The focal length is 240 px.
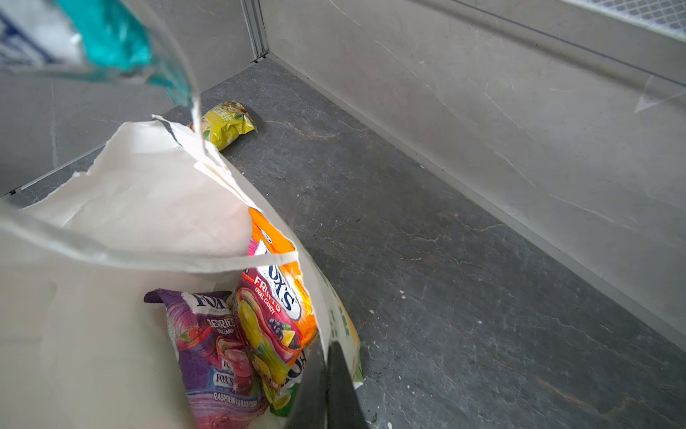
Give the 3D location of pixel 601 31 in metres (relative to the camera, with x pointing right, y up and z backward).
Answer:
(0.262, 0.165, -0.233)

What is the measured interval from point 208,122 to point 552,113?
532 mm

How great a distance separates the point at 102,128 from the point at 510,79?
0.812 m

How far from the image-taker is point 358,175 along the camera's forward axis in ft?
1.492

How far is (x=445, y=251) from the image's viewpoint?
0.380m

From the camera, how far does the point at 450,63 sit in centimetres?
35.1

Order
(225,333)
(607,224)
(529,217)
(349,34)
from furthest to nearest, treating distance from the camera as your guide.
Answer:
(349,34) > (529,217) > (607,224) > (225,333)

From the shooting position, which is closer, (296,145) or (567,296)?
(567,296)

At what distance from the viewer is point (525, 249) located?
0.377 metres

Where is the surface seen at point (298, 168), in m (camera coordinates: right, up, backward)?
(-0.062, 0.084, -0.469)

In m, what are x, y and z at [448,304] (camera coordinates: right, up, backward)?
(0.169, -0.120, -0.344)

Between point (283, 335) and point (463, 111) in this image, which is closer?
point (283, 335)

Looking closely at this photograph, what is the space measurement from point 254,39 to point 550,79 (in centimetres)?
69.2

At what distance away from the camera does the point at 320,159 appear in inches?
18.74

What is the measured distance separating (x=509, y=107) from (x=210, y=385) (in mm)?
456

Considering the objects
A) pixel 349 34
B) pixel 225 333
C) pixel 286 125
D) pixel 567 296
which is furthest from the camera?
pixel 286 125

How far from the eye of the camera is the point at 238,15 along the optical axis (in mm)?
625

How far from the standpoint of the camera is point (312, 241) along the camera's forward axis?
0.396 meters

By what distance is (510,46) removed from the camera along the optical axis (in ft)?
0.950

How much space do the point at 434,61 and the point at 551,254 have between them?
0.331 m

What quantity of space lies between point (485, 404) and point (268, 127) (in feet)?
1.834

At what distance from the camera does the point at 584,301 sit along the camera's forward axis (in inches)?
13.36

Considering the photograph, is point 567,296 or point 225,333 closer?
point 225,333
